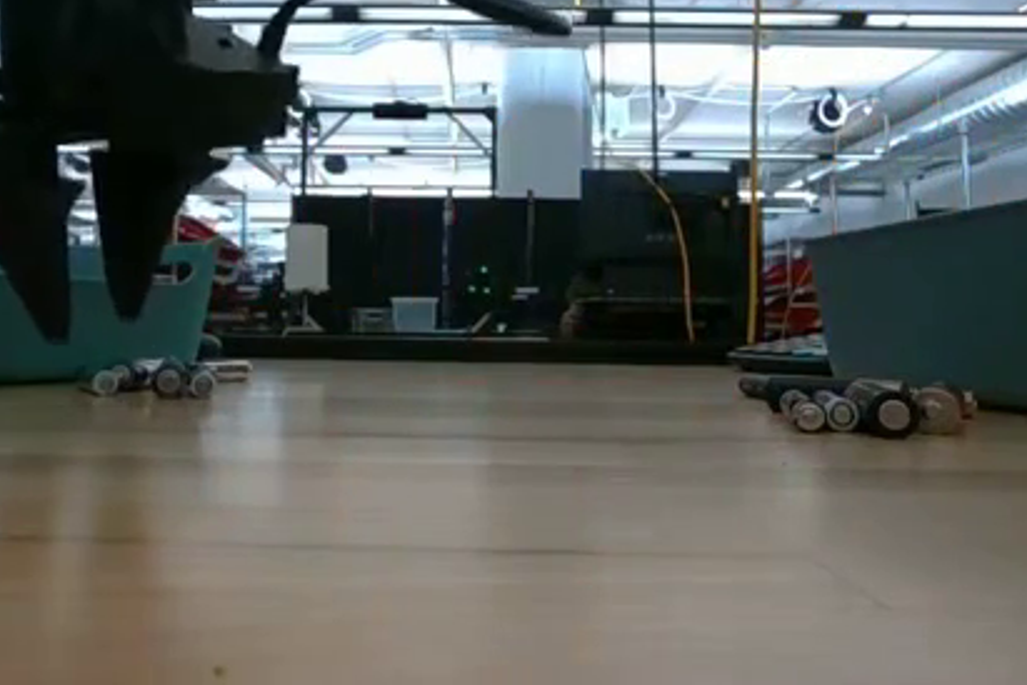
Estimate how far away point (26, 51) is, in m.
0.28
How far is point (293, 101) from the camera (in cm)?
29.7
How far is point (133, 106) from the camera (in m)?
0.27
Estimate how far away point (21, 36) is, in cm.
28.1
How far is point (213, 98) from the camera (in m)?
0.26
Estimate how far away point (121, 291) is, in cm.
34.9
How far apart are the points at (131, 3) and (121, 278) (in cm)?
12.1
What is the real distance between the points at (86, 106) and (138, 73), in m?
0.03
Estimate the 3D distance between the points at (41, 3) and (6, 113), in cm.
3.9
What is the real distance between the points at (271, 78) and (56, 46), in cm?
7.1
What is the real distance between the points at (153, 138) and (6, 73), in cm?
7.1
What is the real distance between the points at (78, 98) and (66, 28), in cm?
2.3
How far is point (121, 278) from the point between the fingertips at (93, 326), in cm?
2.3
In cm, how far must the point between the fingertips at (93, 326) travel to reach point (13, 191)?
8.6
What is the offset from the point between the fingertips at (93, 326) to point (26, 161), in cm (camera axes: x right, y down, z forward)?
0.5, -6.2, -6.3
